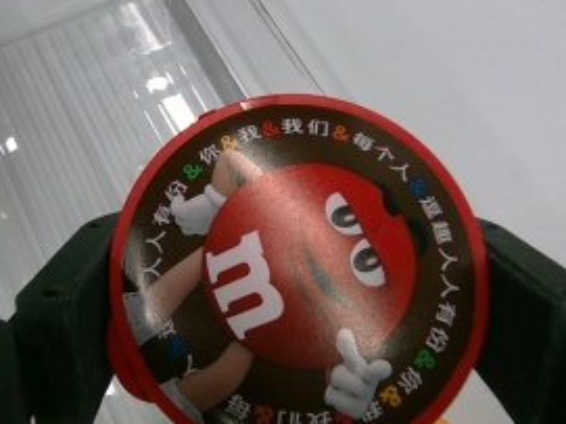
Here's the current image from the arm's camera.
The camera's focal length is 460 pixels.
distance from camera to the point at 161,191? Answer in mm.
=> roughly 69mm
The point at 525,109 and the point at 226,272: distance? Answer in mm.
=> roughly 292mm
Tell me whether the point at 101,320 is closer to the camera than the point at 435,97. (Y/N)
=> Y
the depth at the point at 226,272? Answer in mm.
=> roughly 67mm
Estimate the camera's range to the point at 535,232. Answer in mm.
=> roughly 272mm
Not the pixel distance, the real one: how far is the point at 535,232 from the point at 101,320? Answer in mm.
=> roughly 267mm
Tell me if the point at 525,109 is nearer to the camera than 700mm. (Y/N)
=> Y
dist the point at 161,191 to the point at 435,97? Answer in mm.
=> roughly 262mm
